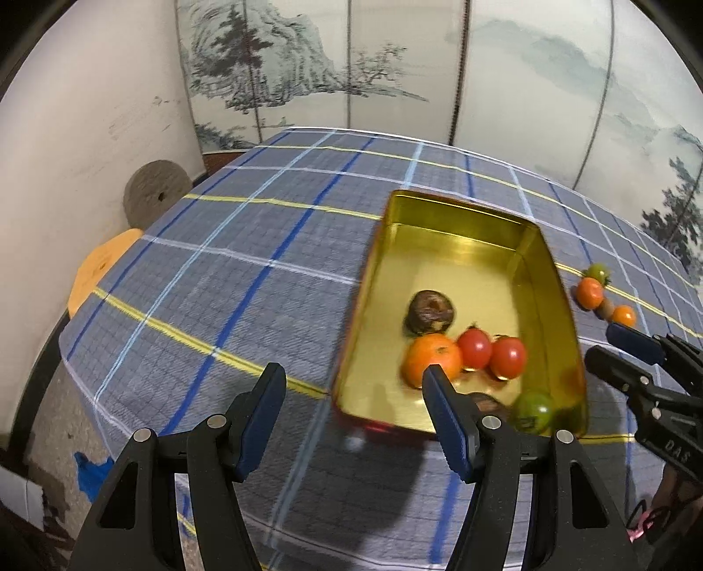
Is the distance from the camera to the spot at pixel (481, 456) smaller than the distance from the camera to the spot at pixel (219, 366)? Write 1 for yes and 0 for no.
1
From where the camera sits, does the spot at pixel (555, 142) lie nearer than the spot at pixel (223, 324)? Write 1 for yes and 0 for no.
0
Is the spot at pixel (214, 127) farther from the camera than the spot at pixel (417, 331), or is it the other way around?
spot at pixel (214, 127)
